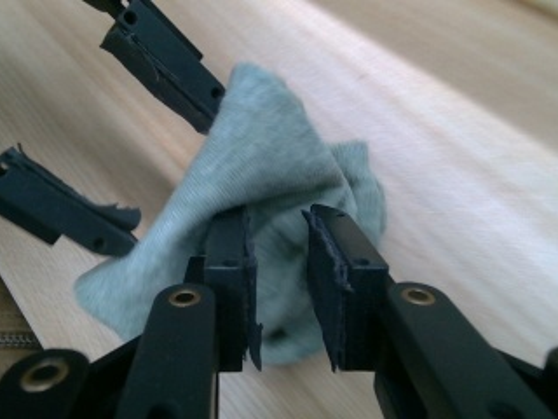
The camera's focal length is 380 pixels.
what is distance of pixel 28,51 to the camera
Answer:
7.2 inches
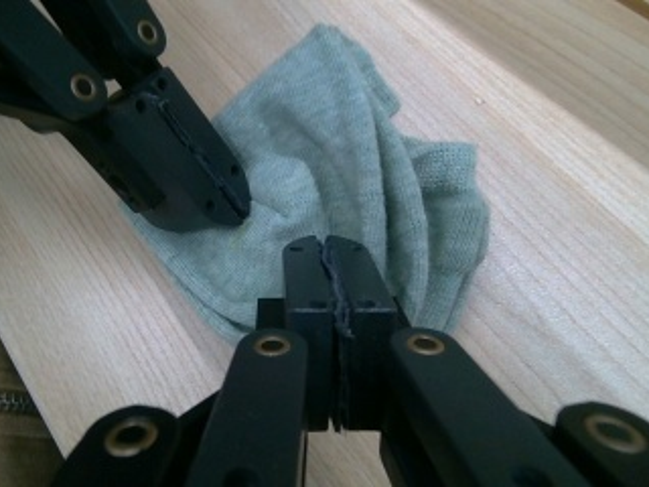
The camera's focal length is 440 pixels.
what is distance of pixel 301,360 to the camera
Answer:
2.4 inches
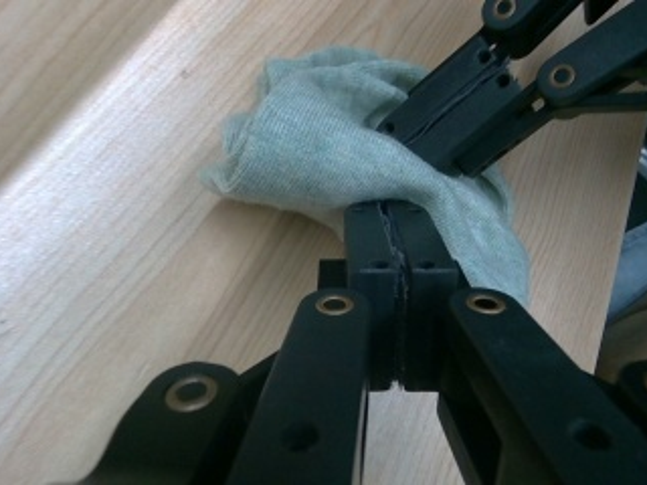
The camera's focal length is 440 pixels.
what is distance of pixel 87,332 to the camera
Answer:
4.2 inches
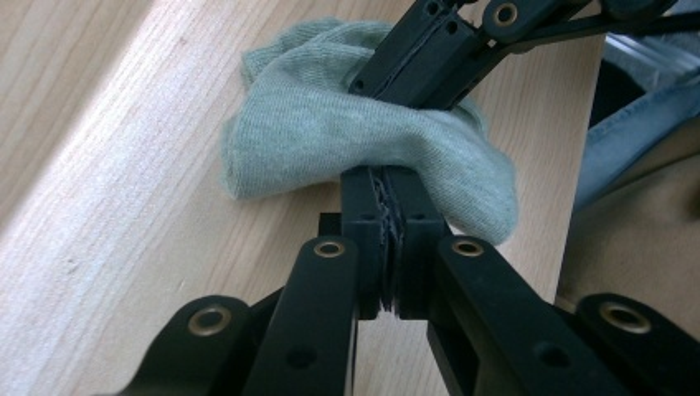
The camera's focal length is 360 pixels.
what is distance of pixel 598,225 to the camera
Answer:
7.8 inches
